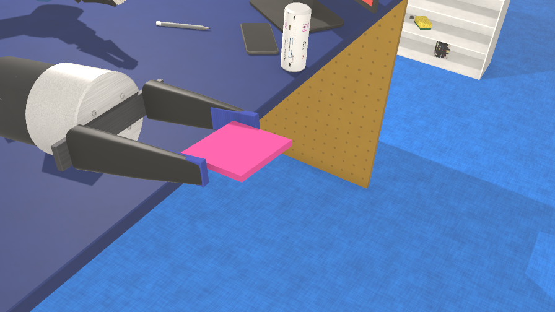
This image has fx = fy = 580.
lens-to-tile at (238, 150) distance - 0.43 metres.
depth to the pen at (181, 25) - 1.35 metres.
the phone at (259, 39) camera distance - 1.32 metres.
